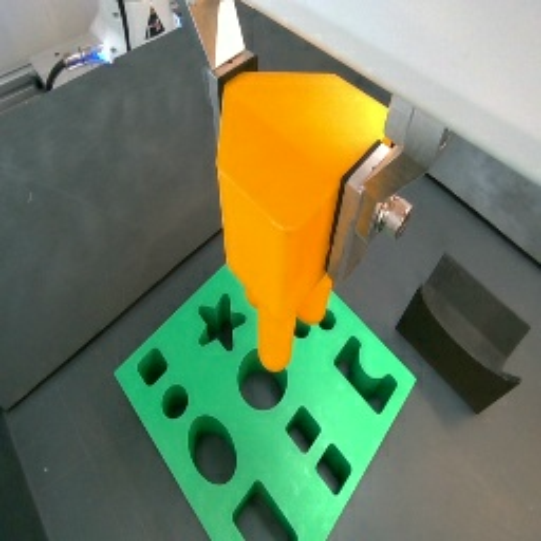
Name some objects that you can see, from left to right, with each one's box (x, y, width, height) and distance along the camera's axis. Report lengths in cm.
green shape sorting board: [116, 266, 298, 275]; 32.2 cm
black curved block: [397, 256, 131, 156]; 43.5 cm

